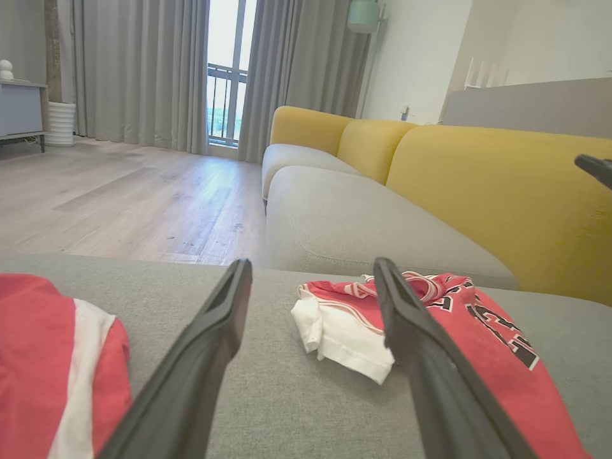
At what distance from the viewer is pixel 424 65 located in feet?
6.782

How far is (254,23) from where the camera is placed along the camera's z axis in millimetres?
3181

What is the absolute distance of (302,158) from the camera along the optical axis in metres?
1.893

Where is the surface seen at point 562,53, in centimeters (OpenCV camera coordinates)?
(115.2, -79.2, 136.0)

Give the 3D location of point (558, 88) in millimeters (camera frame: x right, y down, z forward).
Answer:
(905, -508, 1088)

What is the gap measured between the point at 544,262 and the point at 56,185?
220.7 cm

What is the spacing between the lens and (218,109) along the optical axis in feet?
11.593

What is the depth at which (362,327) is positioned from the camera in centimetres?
29.4

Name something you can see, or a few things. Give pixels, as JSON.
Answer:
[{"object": "jersey", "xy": [476, 357]}]

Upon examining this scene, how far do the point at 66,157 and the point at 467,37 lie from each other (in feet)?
9.095

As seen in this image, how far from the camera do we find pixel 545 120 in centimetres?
112.8

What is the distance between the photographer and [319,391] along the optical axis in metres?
0.237

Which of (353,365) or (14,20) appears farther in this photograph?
(14,20)

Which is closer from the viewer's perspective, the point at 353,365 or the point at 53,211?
the point at 353,365

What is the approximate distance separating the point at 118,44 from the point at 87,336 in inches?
149.77

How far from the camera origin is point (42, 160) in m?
2.141

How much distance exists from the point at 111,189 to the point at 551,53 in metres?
2.390

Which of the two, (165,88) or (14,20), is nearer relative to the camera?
(14,20)
